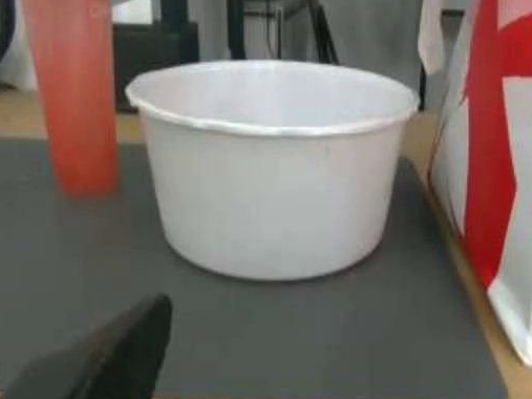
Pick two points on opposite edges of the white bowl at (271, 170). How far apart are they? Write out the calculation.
Actual size ≈ 18.5 cm
Endpoints: (149, 170), (397, 170)
Size in the image = 397 - 149 = 248 px
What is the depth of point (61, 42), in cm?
43.6
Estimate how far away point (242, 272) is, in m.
0.364
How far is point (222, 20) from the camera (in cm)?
148.6
